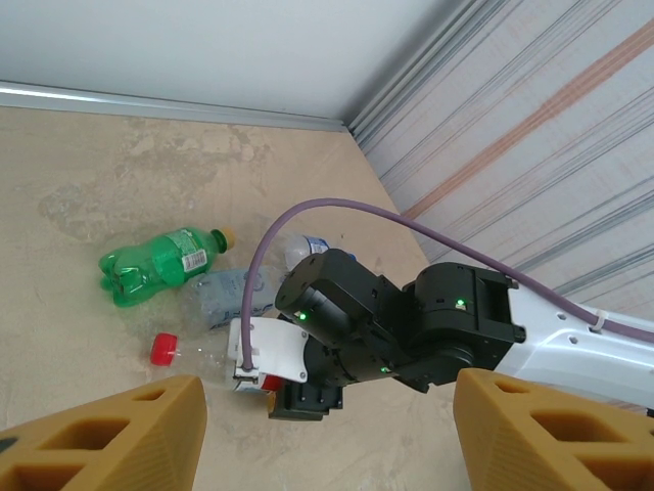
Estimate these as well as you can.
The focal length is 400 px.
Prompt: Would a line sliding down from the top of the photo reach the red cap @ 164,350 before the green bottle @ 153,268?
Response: No.

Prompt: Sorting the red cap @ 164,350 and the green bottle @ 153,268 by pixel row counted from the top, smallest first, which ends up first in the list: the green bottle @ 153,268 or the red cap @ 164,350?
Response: The green bottle.

